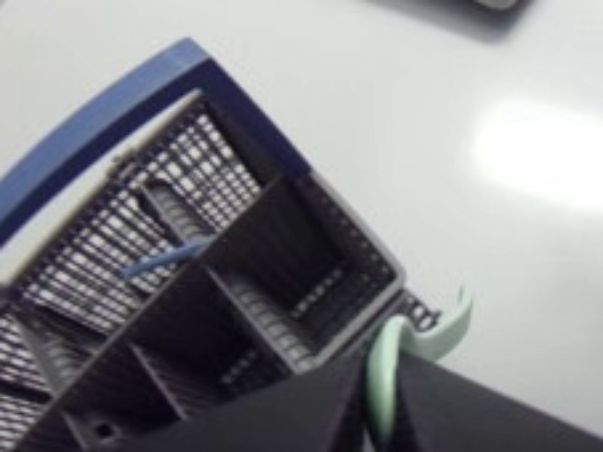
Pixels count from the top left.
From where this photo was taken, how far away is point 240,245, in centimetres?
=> Approximately 27.5cm.
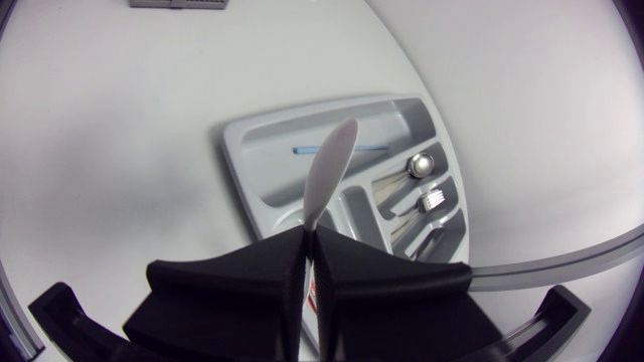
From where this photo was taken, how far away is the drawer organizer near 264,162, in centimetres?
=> Approximately 22.9cm.
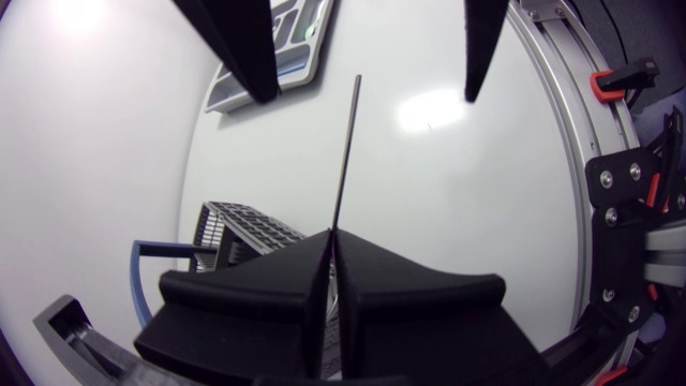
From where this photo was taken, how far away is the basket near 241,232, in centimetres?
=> Approximately 21.9cm.
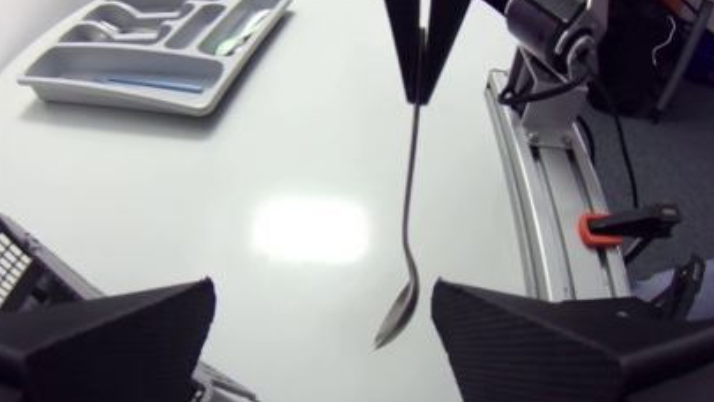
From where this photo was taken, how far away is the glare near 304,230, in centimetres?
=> Approximately 34.1cm.
